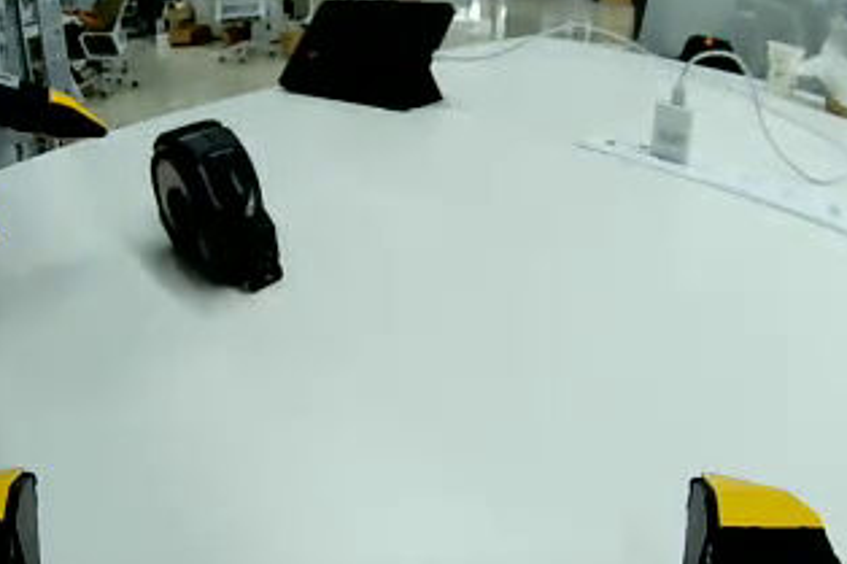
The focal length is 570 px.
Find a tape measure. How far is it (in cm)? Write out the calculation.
Location: (217, 203)
Endpoints: (186, 124), (236, 284)
Apparent size = sqrt((236 - 186)**2 + (284 - 124)**2) = 168 px
True size ~ 9.9 cm
Depth = focal length * true size / apparent size = 570 * 9.9 / 168 = 33.6 cm
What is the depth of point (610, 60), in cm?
90.0
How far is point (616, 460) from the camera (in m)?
0.194
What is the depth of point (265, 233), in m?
0.328
